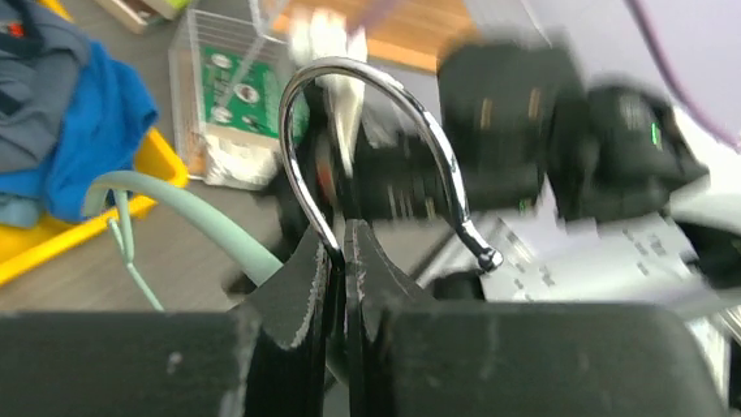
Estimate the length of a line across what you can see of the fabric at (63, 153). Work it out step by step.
Physical size ~ 15.6 cm
Endpoints: (16, 196), (141, 82)
Size in the image = sqrt((141 - 16)**2 + (196 - 82)**2) = 169 px
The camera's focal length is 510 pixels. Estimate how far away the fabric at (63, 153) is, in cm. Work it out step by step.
Depth = focal length * physical size / size in the image = 510 * 15.6 / 169 = 47.1 cm
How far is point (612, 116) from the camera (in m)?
0.288
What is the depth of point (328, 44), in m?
0.278
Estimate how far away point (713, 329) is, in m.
1.079
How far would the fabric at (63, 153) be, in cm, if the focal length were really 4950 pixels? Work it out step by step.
Depth = focal length * physical size / size in the image = 4950 * 15.6 / 169 = 456.9 cm
